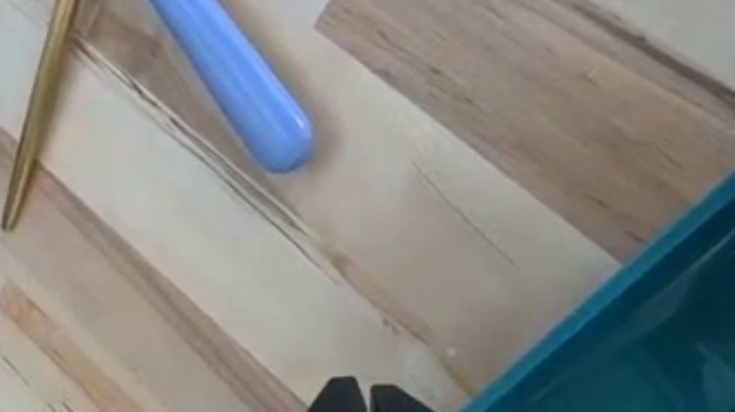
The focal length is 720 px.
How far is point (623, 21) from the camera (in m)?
0.159
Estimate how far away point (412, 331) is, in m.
0.192
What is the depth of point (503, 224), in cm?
17.8
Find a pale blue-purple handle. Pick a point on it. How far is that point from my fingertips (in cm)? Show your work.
Where the fingertips would meet: at (381, 408), depth ≈ 10.9 cm
Pale blue-purple handle: at (262, 109), depth ≈ 18.5 cm
Ahead = object depth - fingertip depth = 18.5 - 10.9 = 7.6 cm
Right of the fingertips ≈ -2.3 cm
Down from the fingertips ≈ -6.4 cm
Straight-line distance = sqrt(ahead^2 + right^2 + down^2) = sqrt(7.6^2 + (-2.3)^2 + (-6.4)^2) = 10.2 cm
